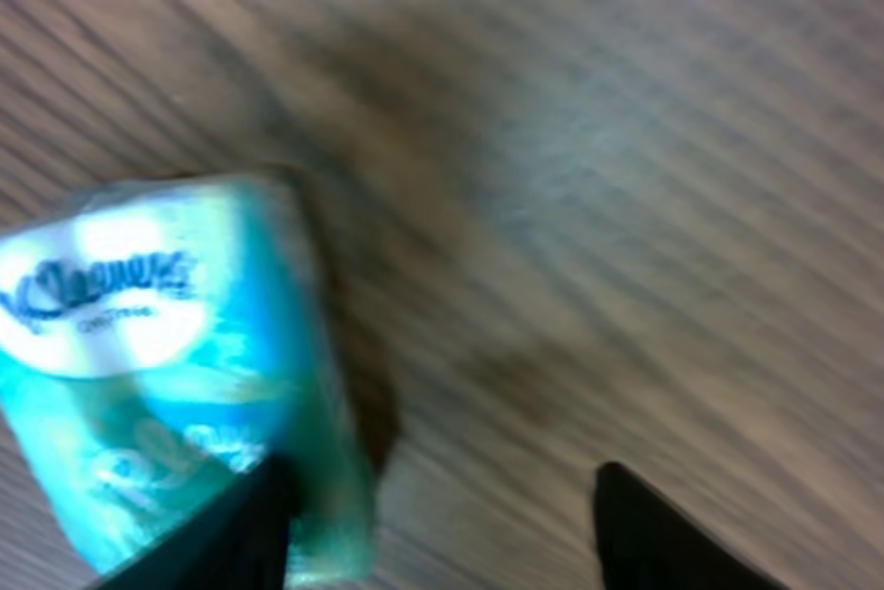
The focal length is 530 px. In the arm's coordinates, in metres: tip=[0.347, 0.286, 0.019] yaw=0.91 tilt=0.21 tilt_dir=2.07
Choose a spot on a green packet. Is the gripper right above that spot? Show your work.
Green packet: at (135, 305)
Going straight down, the gripper lands at: (446, 424)
Error right in the picture ≈ -0.050 m
Error up in the picture ≈ 0.035 m
Picture right, in the arm's axes = (cos(yaw), sin(yaw)) = (cos(0.91), sin(0.91)) = (0.614, 0.790)
Picture up, in the arm's axes = (-sin(yaw), cos(yaw)) = (-0.790, 0.614)
Move = error right * picture right + error up * picture up = -0.050 * (0.614, 0.790) + 0.035 * (-0.790, 0.614) = (-0.058, -0.018) m
New position = tip + move = (0.347, 0.286) + (-0.058, -0.018) = (0.289, 0.268) m
Length of the move = sqrt((-0.058)^2 + (-0.018)^2) = 0.061 m
Lined up (within 0.02 m)? 0.061 >= 0.02, so no
